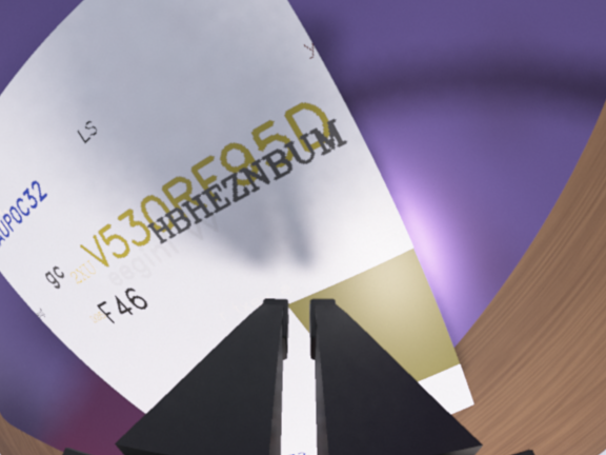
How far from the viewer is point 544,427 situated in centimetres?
21.4

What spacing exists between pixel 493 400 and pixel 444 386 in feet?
0.255

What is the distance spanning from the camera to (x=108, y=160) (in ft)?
0.299

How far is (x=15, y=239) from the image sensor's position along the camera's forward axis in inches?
4.11

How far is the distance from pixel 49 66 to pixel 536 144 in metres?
0.163

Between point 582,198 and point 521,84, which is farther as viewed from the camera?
point 582,198

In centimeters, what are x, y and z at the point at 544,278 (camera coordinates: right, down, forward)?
(11.2, 2.5, 13.3)

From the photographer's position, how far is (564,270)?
0.432 feet

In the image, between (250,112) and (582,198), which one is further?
(582,198)

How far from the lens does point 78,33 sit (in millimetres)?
73

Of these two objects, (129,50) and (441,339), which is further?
(441,339)

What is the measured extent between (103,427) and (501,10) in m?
0.325

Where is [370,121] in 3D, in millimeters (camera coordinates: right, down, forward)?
(21, -32, 102)

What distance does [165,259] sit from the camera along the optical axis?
10.7 centimetres

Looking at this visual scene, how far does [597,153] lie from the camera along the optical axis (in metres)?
0.104

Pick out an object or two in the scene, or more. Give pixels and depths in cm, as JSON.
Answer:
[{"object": "book", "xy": [196, 191], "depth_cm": 9.6}]

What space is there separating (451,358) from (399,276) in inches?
2.20

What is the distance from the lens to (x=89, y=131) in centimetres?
8.6
